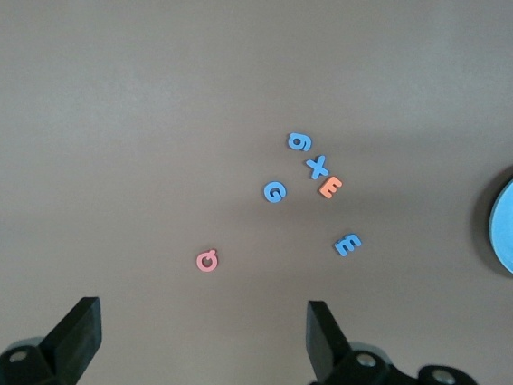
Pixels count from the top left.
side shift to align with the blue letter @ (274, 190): 0.085 m to the right.
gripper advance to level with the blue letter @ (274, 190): 0.386 m.
